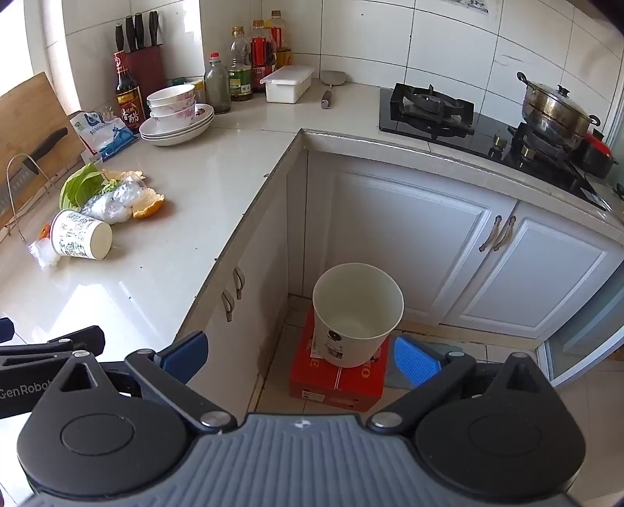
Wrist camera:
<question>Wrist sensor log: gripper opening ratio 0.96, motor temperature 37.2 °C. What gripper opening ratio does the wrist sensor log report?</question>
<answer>0.96</answer>
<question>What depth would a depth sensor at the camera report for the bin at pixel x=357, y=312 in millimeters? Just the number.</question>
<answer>909</answer>
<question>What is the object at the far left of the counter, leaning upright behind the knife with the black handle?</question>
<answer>It is a wooden cutting board.</answer>
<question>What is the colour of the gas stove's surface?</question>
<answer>Black.</answer>
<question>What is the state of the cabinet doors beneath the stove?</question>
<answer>Shut.</answer>
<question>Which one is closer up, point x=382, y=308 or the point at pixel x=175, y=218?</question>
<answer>point at pixel x=175, y=218</answer>
